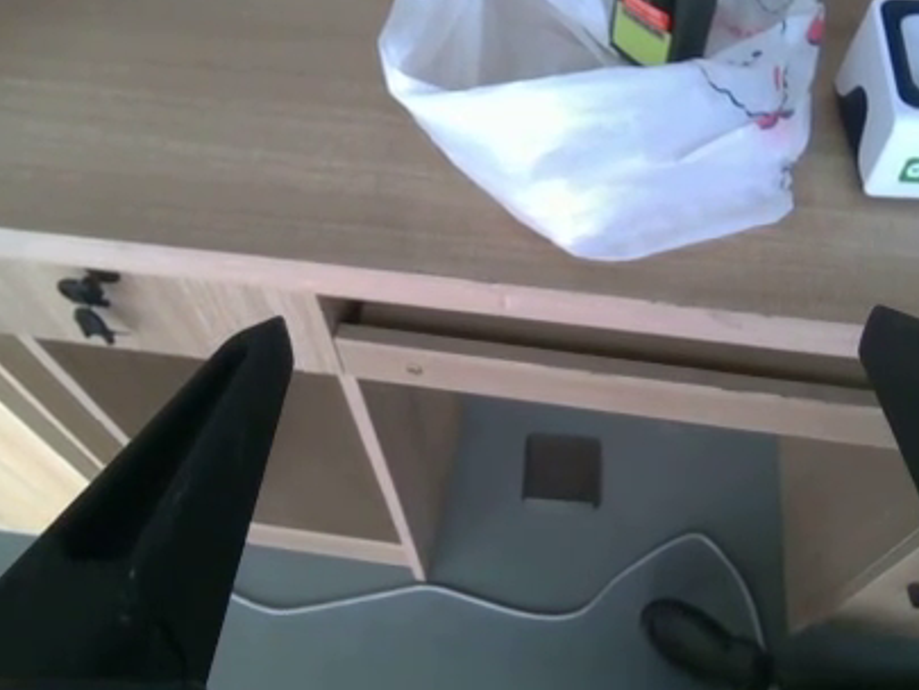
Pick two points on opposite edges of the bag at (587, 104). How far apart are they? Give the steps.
Physical span ≈ 23.0 cm
Edges: (402, 104), (808, 104)
Span in pixels = 808 - 402 = 406 px
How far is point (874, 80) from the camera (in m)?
0.44
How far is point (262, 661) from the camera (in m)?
0.99
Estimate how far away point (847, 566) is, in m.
0.82
